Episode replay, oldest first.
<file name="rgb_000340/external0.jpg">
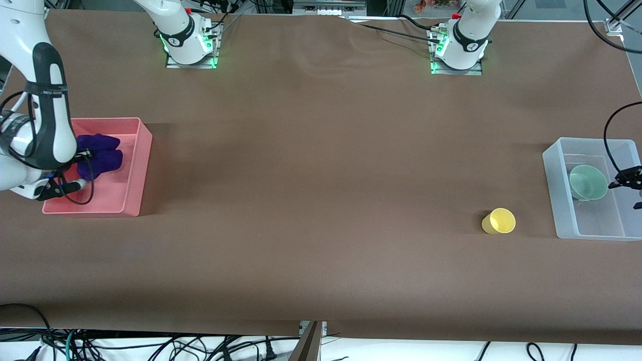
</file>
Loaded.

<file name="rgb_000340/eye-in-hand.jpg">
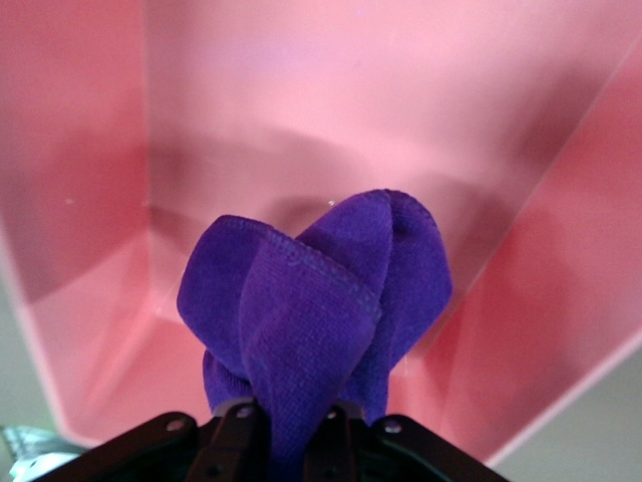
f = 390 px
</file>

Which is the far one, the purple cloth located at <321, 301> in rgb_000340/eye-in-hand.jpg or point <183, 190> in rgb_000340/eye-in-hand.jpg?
point <183, 190> in rgb_000340/eye-in-hand.jpg
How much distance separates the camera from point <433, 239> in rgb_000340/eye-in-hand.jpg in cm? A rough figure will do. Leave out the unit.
14
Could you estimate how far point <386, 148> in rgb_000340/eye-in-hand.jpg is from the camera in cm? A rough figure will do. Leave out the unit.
21
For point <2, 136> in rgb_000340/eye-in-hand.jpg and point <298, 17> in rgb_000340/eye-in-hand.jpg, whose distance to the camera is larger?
point <298, 17> in rgb_000340/eye-in-hand.jpg
